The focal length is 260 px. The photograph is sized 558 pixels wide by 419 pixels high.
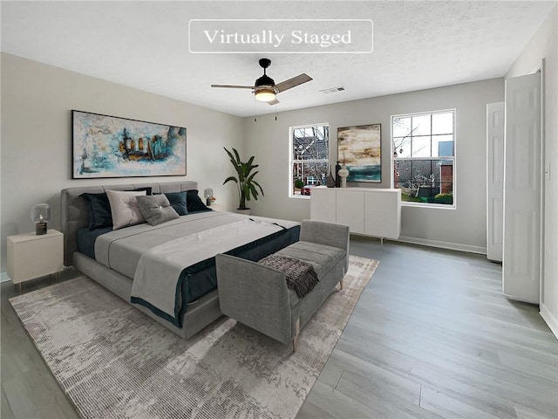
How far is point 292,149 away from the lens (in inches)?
234

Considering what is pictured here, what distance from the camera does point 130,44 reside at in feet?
9.02

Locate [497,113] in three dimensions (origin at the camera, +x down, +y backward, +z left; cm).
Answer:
(-126, -336, -287)

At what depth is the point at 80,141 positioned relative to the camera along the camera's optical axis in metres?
3.55

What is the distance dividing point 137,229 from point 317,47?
3031 mm

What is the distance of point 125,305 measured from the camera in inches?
100

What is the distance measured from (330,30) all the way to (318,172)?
10.9 ft

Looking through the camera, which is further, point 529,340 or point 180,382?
point 529,340

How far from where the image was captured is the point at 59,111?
3.37m

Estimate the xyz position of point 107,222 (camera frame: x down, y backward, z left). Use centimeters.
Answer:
(17, -334, 224)

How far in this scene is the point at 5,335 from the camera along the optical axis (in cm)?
205

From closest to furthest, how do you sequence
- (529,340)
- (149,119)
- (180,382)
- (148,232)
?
(180,382) → (529,340) → (148,232) → (149,119)

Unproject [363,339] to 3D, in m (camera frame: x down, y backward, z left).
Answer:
(1.03, -2.03, -0.67)

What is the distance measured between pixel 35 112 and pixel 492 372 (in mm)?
5175

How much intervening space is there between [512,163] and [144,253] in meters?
3.64

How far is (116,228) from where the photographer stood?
322 centimetres

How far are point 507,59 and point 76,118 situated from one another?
5640mm

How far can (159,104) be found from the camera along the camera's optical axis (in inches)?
178

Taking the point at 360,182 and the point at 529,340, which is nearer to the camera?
the point at 529,340

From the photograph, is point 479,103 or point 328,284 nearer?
point 328,284

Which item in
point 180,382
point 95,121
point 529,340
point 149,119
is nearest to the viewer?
point 180,382

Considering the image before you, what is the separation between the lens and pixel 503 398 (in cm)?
148

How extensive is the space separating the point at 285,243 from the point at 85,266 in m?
2.46
